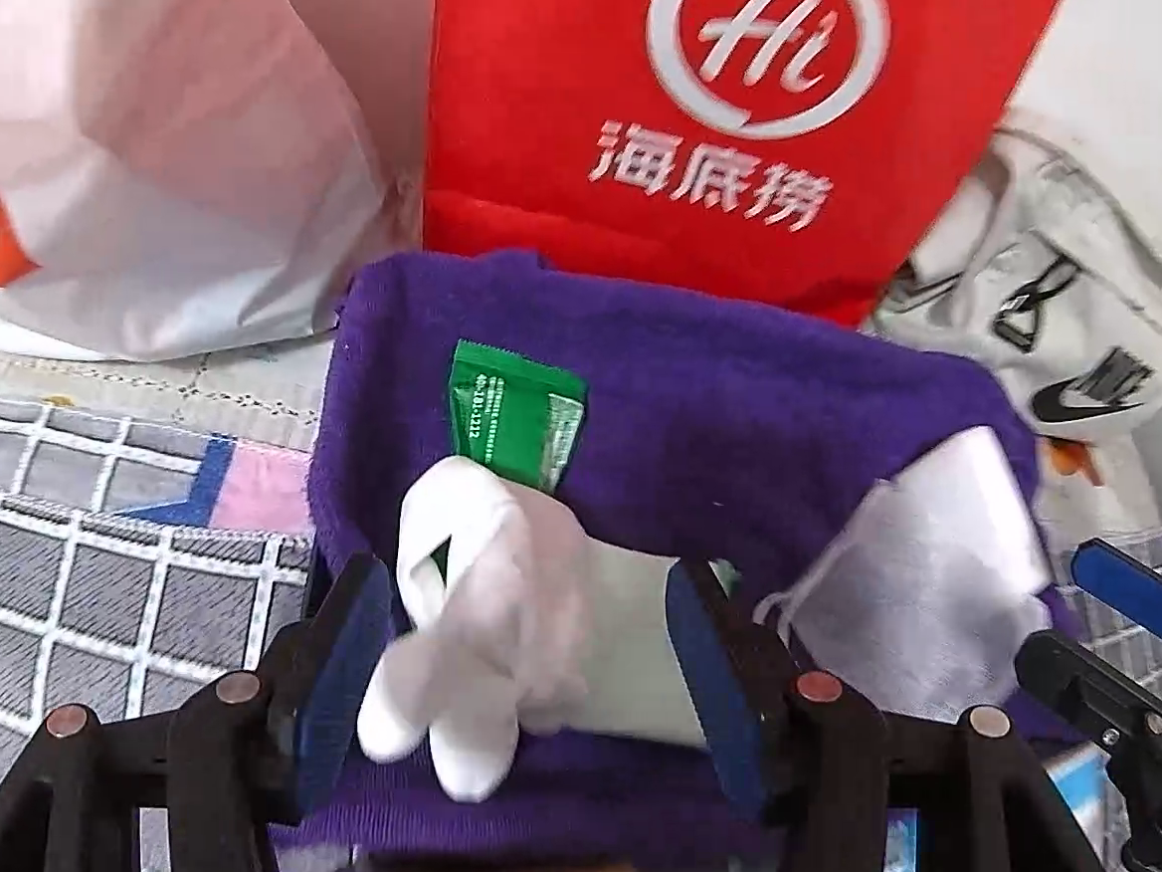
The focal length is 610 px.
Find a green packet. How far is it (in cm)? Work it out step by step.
Location: (518, 428)
Edges: (448, 395), (577, 438)
Apparent span = sqrt((577 - 448)^2 + (438 - 395)^2) = 136 px
Physical span ≈ 5.3 cm
Depth = focal length * physical span / apparent span = 610 * 5.3 / 136 = 23.8 cm
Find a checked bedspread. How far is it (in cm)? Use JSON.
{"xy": [39, 568], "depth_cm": 17.4}
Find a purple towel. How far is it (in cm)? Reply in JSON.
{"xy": [736, 407], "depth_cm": 26.6}
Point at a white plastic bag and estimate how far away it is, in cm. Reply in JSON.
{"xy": [90, 70], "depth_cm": 10.1}
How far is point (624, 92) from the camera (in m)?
0.194
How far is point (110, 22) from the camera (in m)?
0.098
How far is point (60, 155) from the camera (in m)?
0.114
